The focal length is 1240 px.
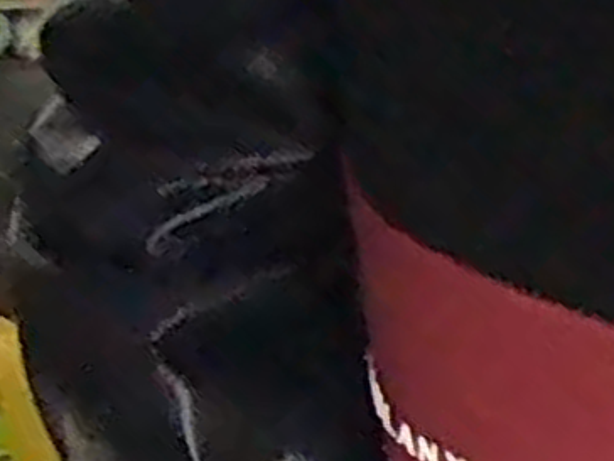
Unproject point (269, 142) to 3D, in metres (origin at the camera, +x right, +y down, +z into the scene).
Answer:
(-0.009, -0.019, 0.277)

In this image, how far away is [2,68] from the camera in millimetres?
1280

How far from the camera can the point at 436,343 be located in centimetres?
24.8

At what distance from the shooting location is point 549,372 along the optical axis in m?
0.226

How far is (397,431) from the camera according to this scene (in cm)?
27.0

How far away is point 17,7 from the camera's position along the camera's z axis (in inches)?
56.95

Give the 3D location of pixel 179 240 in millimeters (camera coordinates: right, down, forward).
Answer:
(-30, 2, 295)

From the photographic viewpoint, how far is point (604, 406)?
22.2cm

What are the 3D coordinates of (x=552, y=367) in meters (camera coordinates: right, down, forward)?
(0.044, 0.025, 0.224)

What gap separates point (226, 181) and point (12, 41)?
1.062 meters

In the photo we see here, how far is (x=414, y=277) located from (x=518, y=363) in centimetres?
2.7

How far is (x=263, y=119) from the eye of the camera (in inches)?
10.68

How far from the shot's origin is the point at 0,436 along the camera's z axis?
59.3 cm

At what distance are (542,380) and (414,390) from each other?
0.038m

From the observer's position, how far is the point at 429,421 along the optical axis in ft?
0.844
